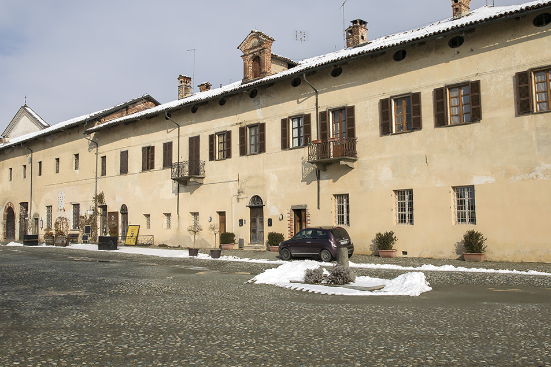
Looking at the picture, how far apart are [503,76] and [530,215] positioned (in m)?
4.84

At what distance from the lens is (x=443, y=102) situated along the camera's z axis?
18227 millimetres

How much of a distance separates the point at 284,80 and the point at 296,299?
15625 mm

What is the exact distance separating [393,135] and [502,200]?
484 cm

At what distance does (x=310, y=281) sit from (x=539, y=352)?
6.76m

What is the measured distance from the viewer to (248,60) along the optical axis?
88.3ft

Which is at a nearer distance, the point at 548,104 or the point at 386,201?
the point at 548,104

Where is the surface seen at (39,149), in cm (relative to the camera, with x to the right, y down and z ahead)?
(-1938, -276, 4090)

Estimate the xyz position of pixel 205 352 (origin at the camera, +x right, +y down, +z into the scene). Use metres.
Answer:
(-0.77, 1.86, 5.48)

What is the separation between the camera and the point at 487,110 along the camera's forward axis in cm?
1723

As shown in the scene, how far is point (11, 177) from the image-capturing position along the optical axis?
4441 cm

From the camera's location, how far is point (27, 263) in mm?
18263

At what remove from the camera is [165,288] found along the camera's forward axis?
443 inches

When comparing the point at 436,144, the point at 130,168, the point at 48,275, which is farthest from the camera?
the point at 130,168

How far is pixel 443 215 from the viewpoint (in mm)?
18116

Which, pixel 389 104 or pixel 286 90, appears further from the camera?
pixel 286 90

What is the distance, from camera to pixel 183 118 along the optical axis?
2885cm

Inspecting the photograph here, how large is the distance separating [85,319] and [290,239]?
40.6 ft

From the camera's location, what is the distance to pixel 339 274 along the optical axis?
11.5 meters

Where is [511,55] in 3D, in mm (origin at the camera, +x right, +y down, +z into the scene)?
(8101, -4399, 16766)

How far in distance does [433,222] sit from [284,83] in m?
9.81

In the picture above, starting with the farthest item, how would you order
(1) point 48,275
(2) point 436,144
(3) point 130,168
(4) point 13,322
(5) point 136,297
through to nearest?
(3) point 130,168
(2) point 436,144
(1) point 48,275
(5) point 136,297
(4) point 13,322

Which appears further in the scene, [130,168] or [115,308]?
[130,168]
